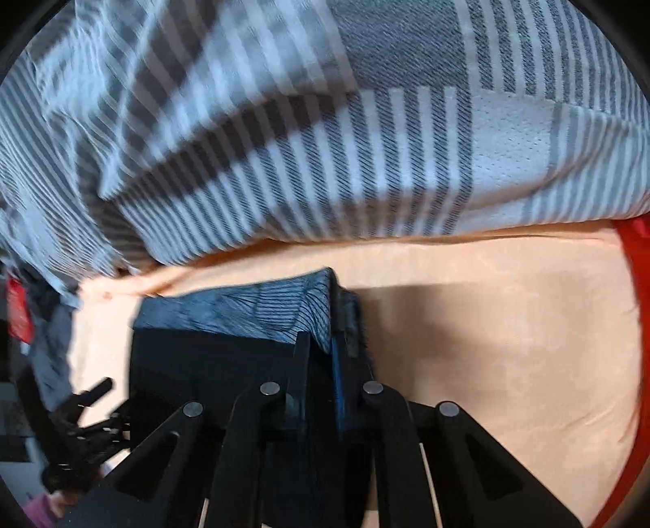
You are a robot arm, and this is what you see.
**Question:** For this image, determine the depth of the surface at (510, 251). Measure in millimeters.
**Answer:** Maybe 159mm.

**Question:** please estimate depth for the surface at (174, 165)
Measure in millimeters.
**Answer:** I'd estimate 121mm.

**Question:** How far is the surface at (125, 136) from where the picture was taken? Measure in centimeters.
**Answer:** 8.7cm or so.

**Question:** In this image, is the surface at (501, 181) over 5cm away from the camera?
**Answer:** yep

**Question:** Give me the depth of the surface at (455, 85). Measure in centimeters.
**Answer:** It's 6.8cm away.

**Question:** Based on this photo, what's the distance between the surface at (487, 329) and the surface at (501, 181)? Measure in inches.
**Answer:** 4.3in or so.

